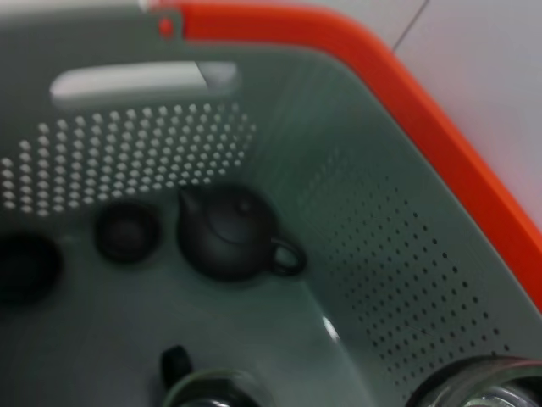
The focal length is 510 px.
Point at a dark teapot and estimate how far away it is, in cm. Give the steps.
Pixel: (229, 237)
Edge pixels: (177, 235), (278, 229)
Size in pixels = √((278 - 177)² + (235 - 229)²) = 101 px
Real size ≈ 7.7 cm
Depth = focal length × real size / size in pixels = 510 × 7.7 / 101 = 38.9 cm
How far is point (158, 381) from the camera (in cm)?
34.2
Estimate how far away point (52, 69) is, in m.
0.266
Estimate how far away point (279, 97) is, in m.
0.369
